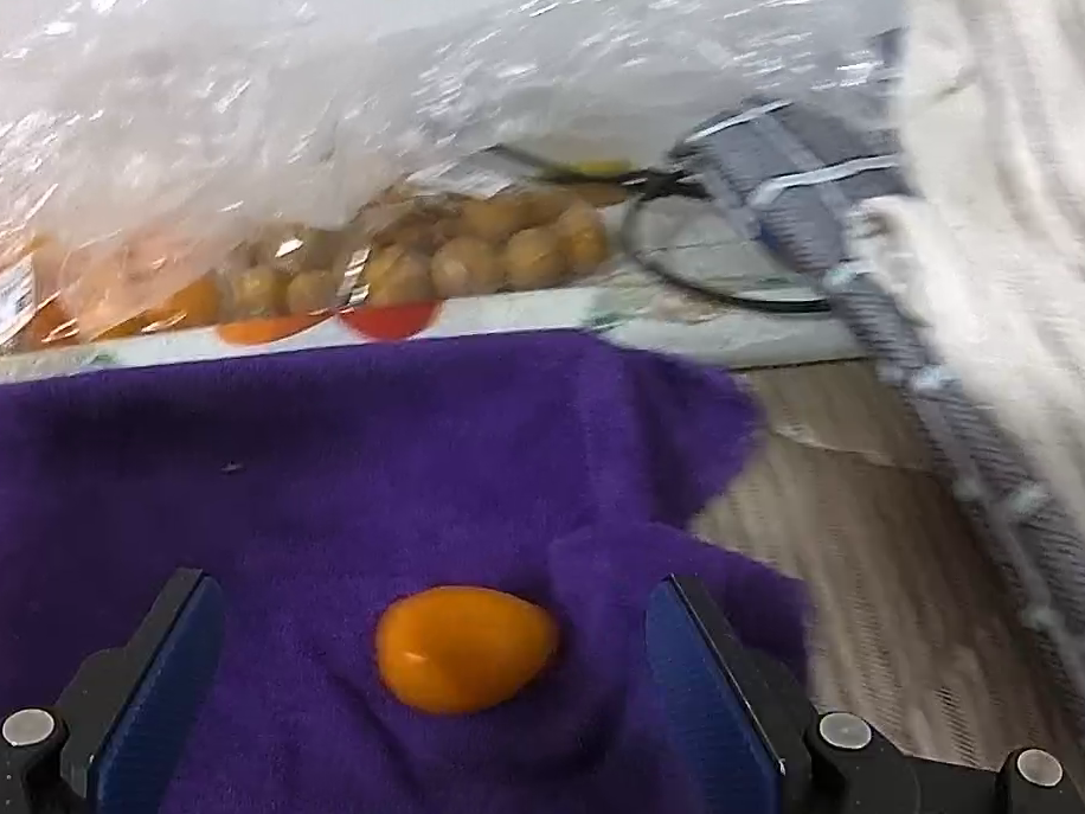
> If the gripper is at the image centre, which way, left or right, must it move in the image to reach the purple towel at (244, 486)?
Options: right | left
left
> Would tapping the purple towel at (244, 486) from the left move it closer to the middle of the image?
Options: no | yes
yes
